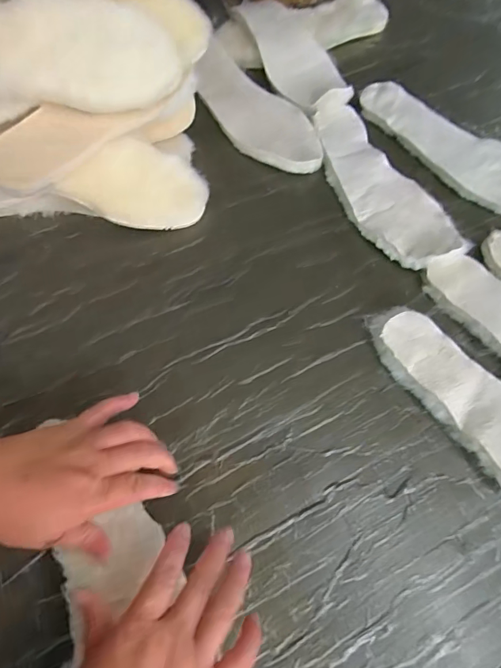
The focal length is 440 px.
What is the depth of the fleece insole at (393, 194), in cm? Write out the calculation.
Edges: (316, 102), (435, 257)
Actual size ≈ 24.1 cm
Size in pixels = √((435 - 316)² + (257 - 102)²) = 195 px
Depth = focal length · actual size / size in pixels = 440 · 24.1 / 195 = 54.4 cm
